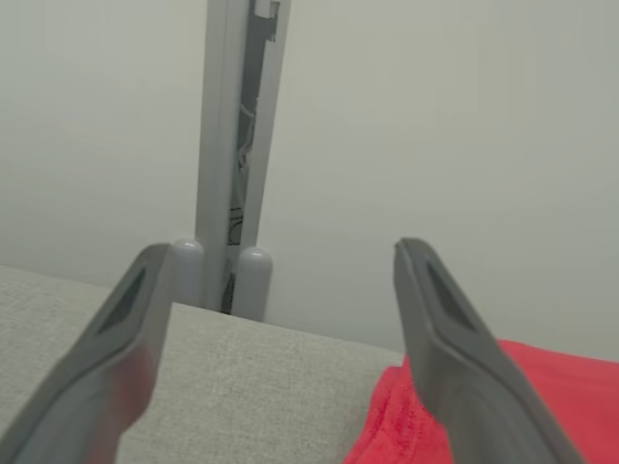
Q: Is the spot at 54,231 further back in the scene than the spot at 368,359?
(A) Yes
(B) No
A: A
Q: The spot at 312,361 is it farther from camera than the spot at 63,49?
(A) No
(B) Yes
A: A
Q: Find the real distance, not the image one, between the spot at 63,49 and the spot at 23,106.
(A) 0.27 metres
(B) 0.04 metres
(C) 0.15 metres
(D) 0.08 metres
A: D
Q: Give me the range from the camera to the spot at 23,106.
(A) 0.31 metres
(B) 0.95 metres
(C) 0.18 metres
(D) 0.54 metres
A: D
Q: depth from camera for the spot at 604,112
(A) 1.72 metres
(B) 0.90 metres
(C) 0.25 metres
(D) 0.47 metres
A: D
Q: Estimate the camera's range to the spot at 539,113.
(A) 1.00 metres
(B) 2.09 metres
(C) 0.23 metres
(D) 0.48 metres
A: D
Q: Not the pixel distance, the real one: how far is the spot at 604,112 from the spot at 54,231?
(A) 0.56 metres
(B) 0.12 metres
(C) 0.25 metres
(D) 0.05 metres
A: A
